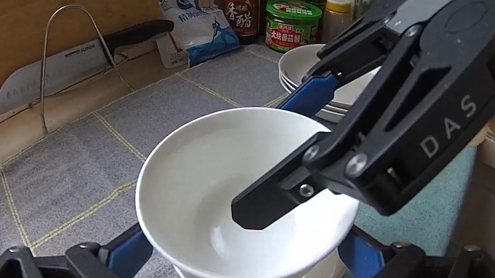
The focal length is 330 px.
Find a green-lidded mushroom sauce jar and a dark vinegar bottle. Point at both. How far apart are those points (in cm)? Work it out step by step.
Green-lidded mushroom sauce jar: pixel (292, 20), depth ≈ 53.0 cm
Dark vinegar bottle: pixel (241, 6), depth ≈ 55.4 cm
Difference across the image ≈ 9.6 cm
Depth difference = 55.4 − 53.0 = 2.4 cm
Total distance = √(difference across the image² + depth difference²) = √(9.6² + 2.4²) = 9.9 cm
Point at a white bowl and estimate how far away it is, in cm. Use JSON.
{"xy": [190, 179], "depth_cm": 17.9}
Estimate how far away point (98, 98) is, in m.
0.442
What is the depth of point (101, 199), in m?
0.292
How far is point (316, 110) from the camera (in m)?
0.191
